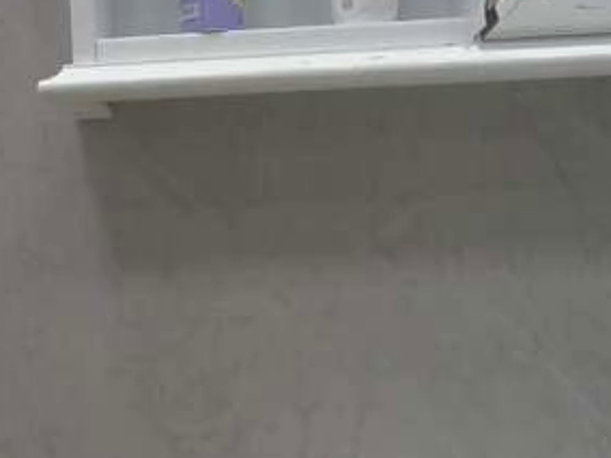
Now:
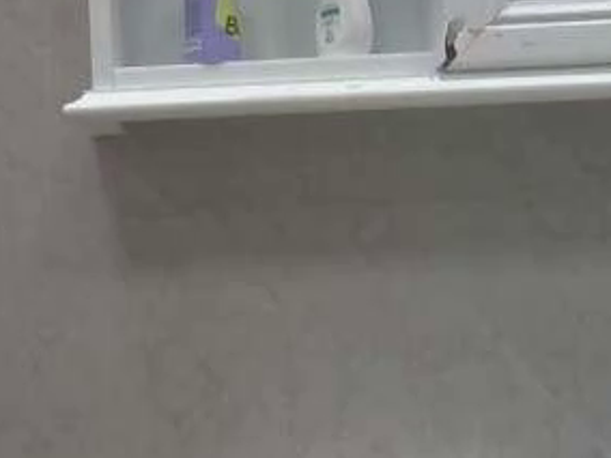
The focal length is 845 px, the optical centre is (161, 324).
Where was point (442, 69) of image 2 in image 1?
[480, 37]
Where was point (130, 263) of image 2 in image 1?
[119, 264]
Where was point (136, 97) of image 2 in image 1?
[122, 73]
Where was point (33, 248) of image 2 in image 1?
[10, 247]
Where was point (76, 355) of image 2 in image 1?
[59, 368]
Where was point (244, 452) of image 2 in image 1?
out of view
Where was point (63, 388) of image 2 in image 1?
[45, 405]
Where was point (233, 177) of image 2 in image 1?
[236, 166]
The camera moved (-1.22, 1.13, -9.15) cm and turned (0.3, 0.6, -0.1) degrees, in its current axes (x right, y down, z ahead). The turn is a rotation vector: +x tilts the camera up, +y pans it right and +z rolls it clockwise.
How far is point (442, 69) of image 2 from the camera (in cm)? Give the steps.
Match in image 1: (480, 37)
Lens distortion: small
Without the rotation = (480, 37) rotated by (-0.3, -0.6, 0.1) degrees = (470, 44)
Shift in x = 470 - 442 = 28 px
Pixels from centre = 470 - 161 = 309 px
Depth = (focal length * move right - pixels from centre * move ahead) / shift = (845 * (-1.22) - 309 * (-9.15)) / 28 = (-1030.9 - (-2827.35)) / 28 = 1796.45 / 28 = 64.2 cm
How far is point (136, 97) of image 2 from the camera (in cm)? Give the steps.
Match in image 1: (122, 73)
Lens distortion: small
Without the rotation = (122, 73) rotated by (-0.3, -0.6, 0.1) degrees = (114, 78)
Shift in x = 114 - 136 = -22 px
Pixels from centre = 114 - 161 = -47 px
Depth = (focal length * move right - pixels from centre * move ahead) / shift = (845 * (-1.22) - (-47) * (-9.15)) / (-22) = (-1030.9 - 430.05) / (-22) = -1460.95 / (-22) = 66.4 cm
